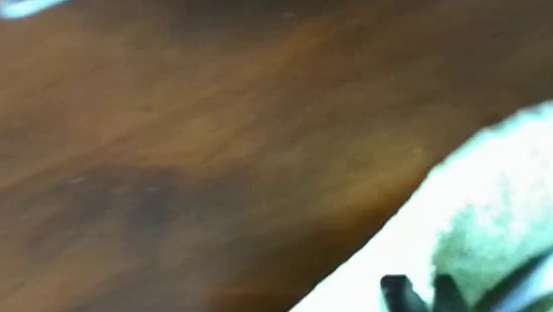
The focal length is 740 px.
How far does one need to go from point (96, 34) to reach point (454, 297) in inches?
3.98

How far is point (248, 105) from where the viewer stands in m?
0.19

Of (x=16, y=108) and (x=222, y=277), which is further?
(x=222, y=277)

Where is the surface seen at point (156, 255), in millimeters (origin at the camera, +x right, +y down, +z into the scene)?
(-35, 29, 213)

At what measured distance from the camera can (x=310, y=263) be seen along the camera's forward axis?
220 millimetres

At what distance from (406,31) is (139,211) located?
3.39 inches

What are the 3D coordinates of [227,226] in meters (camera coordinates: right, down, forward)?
(-0.014, 0.020, 0.210)

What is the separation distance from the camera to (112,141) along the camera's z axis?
0.19 meters

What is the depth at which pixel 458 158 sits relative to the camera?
0.20 m

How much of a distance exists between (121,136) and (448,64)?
0.280 feet

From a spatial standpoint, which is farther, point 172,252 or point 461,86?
point 172,252

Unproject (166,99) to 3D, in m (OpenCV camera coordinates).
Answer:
(-0.027, -0.014, 0.187)

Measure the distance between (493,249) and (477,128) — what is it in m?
0.04

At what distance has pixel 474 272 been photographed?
18.4 cm

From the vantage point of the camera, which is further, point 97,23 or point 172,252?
point 172,252

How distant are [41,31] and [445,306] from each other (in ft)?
0.36

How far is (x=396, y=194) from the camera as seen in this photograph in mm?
209

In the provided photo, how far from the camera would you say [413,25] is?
0.599 ft

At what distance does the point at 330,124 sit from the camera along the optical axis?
0.20 meters

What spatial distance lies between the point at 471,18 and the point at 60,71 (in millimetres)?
100

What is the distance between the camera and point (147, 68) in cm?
18.3
